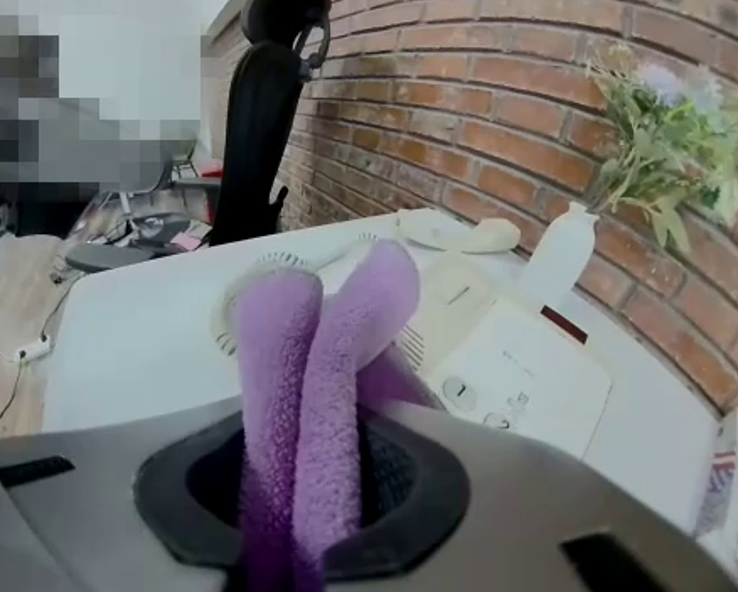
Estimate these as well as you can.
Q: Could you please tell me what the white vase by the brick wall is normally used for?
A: It is normally used for holding and displaying flowers.
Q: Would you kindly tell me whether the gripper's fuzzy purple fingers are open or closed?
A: Closed, or nearly so
Q: nearer the camera? point (477, 250) or the spot at pixel (518, 371)
A: spot at pixel (518, 371)
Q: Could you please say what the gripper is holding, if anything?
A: Nothing that can be seen
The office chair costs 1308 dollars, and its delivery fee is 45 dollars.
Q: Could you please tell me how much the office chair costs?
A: 1308 dollars
